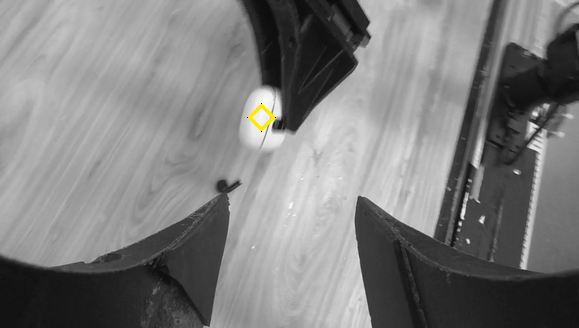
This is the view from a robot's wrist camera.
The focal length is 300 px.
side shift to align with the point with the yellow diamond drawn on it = 1.0 in to the left.
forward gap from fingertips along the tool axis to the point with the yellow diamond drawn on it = 3.8 in.
